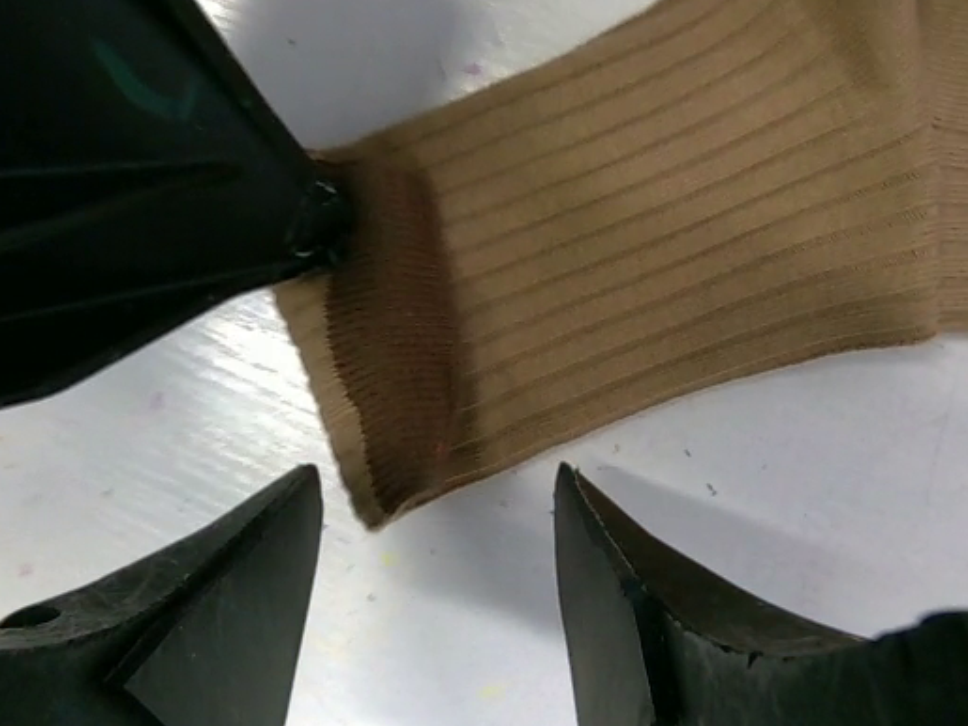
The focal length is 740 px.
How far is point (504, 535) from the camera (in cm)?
17.7
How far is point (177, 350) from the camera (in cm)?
18.0
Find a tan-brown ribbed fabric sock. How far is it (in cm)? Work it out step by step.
Pixel: (786, 170)
Edges: (631, 21), (735, 377)
Apparent size = √((735 − 631)² + (377 − 21)²) = 371 px
Actual size ≈ 7.5 cm
Distance from the camera = focal length × actual size / apparent size = 740 × 7.5 / 371 = 15.0 cm
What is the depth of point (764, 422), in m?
0.162
